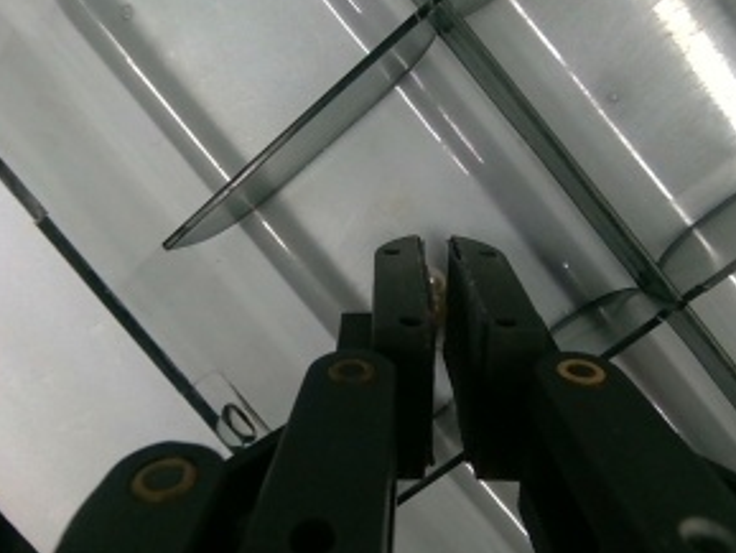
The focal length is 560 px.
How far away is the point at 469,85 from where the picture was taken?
0.10 meters

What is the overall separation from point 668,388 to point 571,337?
0.075 ft

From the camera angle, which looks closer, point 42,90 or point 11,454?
point 42,90

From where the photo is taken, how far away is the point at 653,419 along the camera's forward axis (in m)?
0.06

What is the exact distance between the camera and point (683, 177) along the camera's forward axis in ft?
0.33

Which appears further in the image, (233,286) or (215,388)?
(233,286)

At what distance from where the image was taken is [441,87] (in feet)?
0.34

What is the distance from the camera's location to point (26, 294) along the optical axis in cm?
12.7

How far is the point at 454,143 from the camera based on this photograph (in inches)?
4.14

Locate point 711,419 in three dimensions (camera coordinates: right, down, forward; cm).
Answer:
(6.9, 2.9, 10.9)

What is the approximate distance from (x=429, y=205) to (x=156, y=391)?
0.07 meters

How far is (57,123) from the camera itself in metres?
0.12

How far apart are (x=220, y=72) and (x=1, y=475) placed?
0.11m

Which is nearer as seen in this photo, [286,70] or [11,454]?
[286,70]

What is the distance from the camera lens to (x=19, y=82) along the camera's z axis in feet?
0.38

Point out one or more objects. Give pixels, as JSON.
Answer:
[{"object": "clear dividers", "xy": [385, 67]}]

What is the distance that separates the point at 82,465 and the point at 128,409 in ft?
0.07

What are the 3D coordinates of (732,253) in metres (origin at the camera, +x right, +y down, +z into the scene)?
(0.068, -0.004, 0.101)
